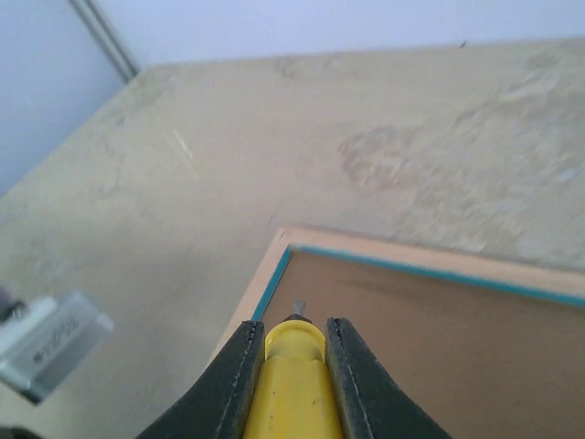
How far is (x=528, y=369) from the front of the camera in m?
0.18

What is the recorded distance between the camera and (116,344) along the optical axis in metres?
0.27

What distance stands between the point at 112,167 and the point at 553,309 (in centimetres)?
45.7

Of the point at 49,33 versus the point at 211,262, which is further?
the point at 49,33

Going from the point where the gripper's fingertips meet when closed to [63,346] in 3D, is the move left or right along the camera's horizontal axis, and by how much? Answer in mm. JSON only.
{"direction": "left", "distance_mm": 96}

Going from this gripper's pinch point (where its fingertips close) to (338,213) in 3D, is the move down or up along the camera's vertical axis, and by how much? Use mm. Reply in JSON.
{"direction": "up", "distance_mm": 36}

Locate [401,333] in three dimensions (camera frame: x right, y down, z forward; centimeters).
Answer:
(6.3, 6.7, 20.6)

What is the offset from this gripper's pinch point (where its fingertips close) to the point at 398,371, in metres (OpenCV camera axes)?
(0.056, 0.050, 0.097)

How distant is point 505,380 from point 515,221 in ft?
0.35

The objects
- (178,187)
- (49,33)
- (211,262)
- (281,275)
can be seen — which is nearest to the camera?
(281,275)

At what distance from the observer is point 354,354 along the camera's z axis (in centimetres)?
7.2

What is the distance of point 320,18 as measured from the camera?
0.44 m

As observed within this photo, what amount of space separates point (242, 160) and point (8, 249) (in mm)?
282

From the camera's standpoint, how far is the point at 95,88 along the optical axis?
61.1 centimetres

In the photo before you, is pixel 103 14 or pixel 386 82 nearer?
pixel 386 82

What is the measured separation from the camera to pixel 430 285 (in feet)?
0.72

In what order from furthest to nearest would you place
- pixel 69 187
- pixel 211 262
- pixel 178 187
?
pixel 69 187 → pixel 178 187 → pixel 211 262

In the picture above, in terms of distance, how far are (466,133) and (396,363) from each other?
0.21 meters

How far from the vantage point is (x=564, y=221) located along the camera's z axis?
226mm

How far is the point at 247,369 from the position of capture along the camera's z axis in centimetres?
6.7

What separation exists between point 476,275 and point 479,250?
0.02m

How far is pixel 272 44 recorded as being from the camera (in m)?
0.50

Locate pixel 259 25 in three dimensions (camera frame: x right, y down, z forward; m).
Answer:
(-0.046, -0.261, 0.482)

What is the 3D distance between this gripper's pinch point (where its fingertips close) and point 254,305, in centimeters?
15.7

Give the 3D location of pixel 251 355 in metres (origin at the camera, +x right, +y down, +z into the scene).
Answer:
(-0.008, 0.028, 0.073)

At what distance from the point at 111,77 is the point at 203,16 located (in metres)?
0.23

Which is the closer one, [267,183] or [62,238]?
[267,183]
